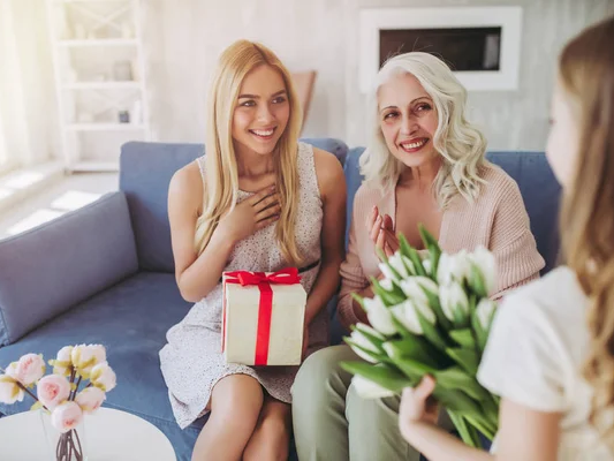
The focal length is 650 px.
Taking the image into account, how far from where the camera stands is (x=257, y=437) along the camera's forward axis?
1.48 m

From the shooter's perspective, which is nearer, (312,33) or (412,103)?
(412,103)

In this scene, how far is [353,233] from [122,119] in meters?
3.96

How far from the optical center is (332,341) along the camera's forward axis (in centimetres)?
195

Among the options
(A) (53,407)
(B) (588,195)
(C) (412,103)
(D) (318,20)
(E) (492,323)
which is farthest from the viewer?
(D) (318,20)

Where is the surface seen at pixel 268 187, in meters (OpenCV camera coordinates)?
(-0.11, -0.12, 1.84)

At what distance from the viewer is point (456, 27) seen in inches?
201

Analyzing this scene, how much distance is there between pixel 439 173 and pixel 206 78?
4109 millimetres

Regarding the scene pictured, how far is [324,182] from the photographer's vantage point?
1.85 metres

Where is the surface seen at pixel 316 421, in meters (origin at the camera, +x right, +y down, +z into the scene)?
(0.02, 0.42, 1.44)

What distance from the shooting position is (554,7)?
5.06 metres

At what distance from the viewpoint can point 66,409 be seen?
114cm

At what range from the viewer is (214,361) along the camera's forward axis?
1.61 meters

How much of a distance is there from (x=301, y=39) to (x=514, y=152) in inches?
141

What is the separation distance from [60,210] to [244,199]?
9.20 ft

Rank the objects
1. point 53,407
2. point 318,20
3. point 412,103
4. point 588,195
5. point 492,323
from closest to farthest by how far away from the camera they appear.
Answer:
point 588,195
point 492,323
point 53,407
point 412,103
point 318,20

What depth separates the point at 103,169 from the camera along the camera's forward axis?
213 inches

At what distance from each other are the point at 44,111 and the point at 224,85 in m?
4.28

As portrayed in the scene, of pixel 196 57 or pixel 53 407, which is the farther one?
pixel 196 57

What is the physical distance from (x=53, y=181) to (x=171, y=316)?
3.35 m

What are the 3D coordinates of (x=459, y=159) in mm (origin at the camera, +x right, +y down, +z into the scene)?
(391, -182, 1674)

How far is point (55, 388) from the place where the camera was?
3.78 ft

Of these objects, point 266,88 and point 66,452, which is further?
point 266,88
